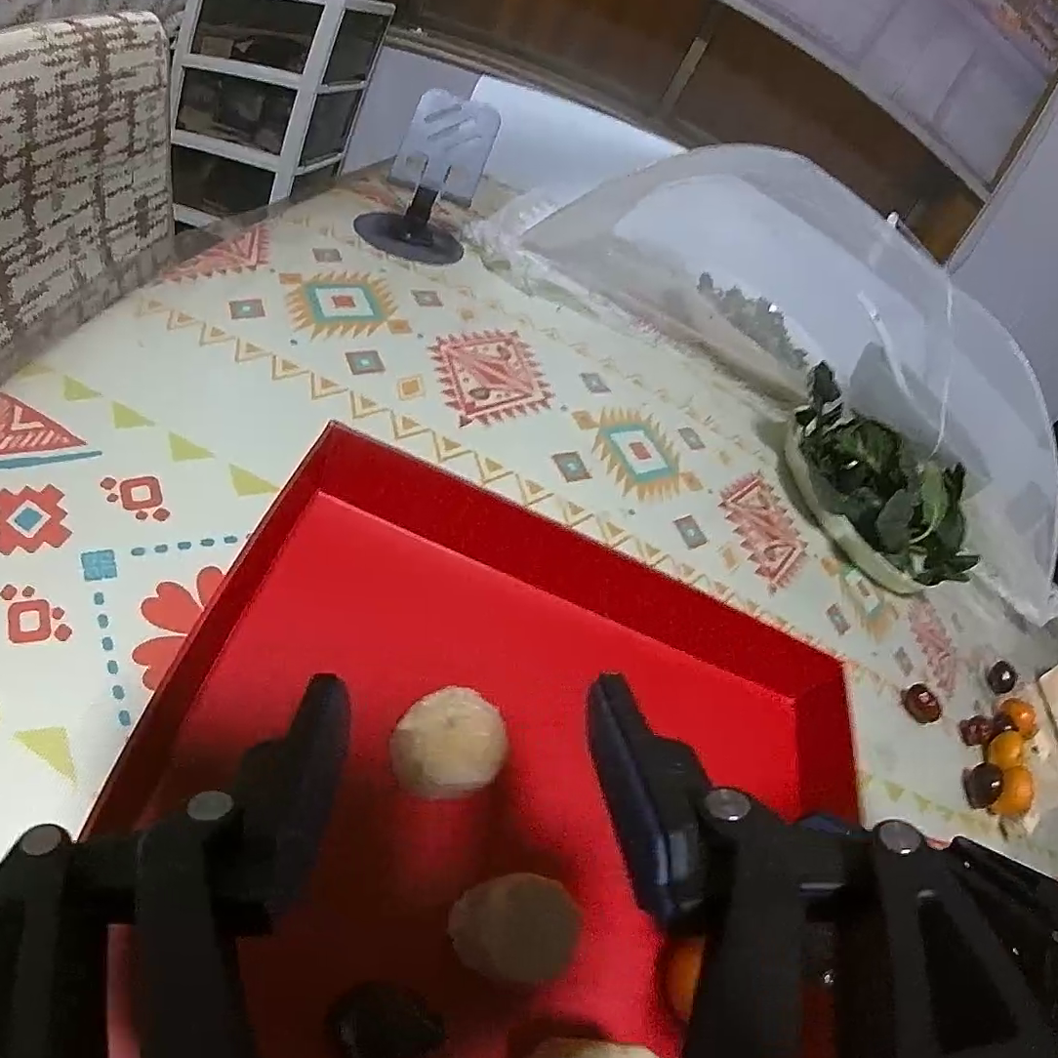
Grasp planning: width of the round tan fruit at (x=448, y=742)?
1.3 inches.
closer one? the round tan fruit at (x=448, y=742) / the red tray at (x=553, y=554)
The round tan fruit.
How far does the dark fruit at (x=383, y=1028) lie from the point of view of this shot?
3.9 inches.
